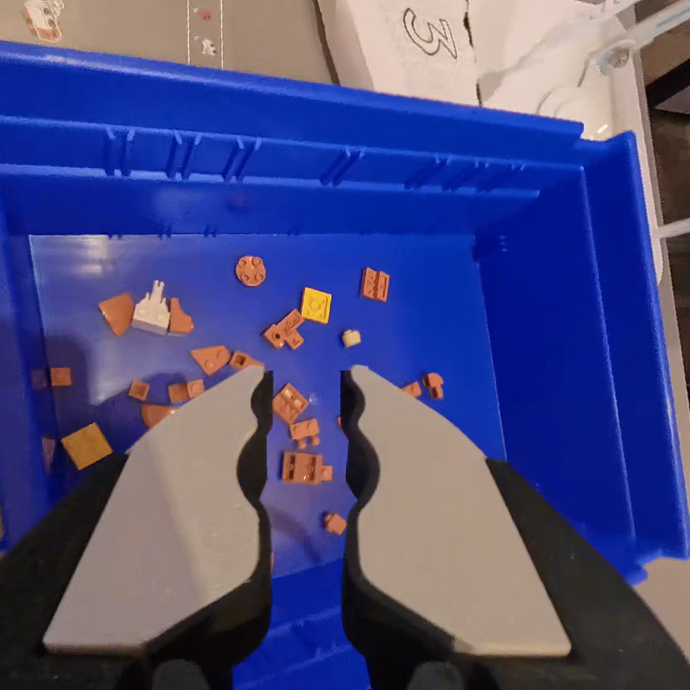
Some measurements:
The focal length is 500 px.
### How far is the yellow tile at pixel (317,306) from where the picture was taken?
Roughly 281 mm.

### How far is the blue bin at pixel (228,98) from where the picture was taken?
Roughly 177 mm.

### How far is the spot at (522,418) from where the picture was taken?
Roughly 323 mm.

